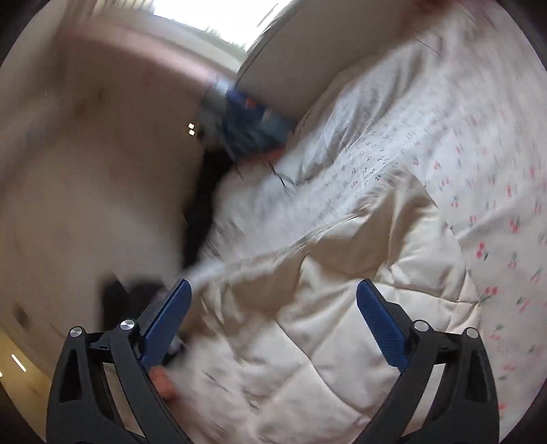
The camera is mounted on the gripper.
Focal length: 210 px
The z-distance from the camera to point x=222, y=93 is 30.7 in.
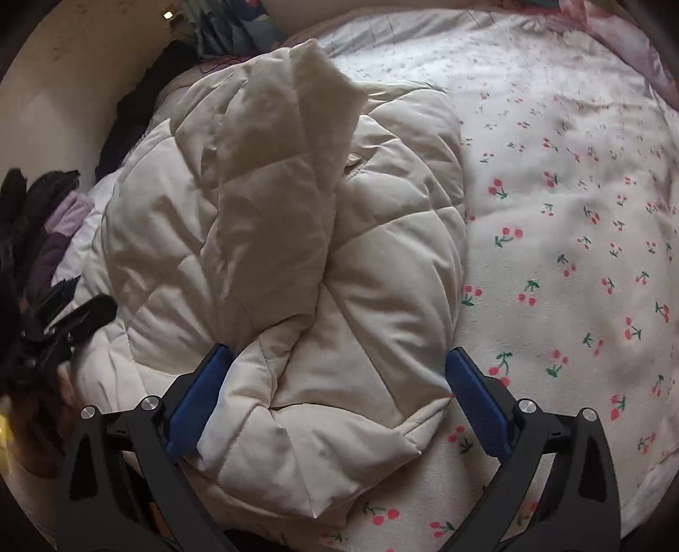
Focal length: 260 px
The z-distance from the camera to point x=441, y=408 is 3.6 in.
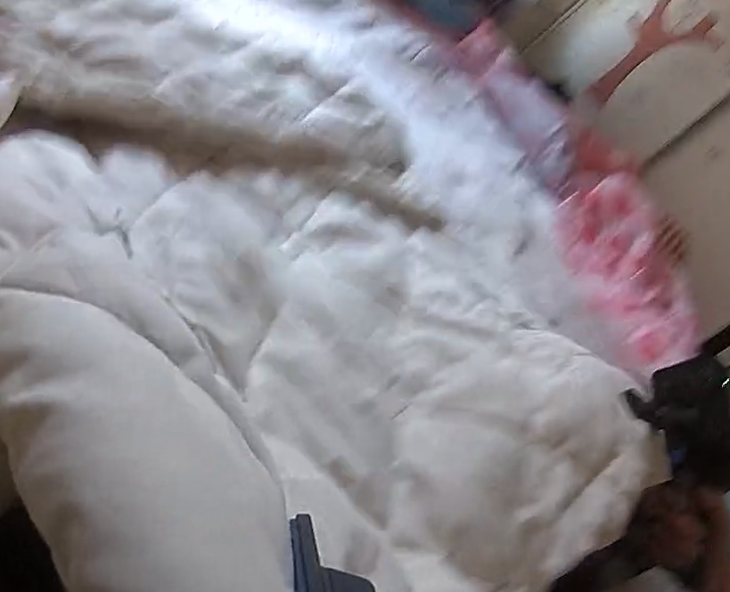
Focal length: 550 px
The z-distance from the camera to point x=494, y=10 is 62.9 in.
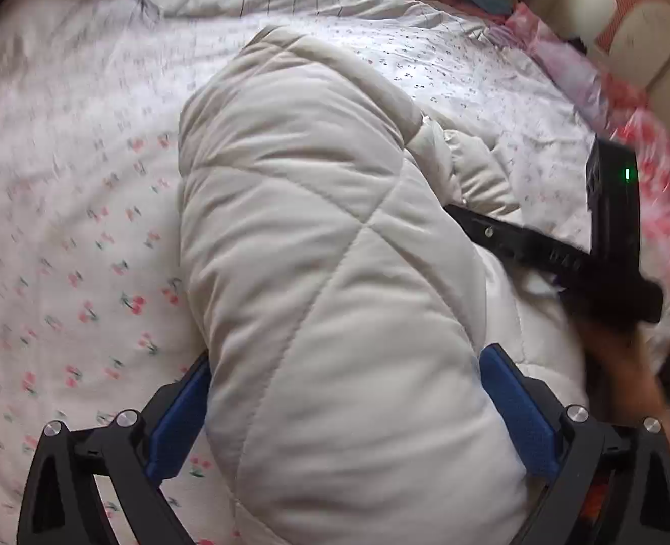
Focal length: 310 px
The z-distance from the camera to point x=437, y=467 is 2.9 in.
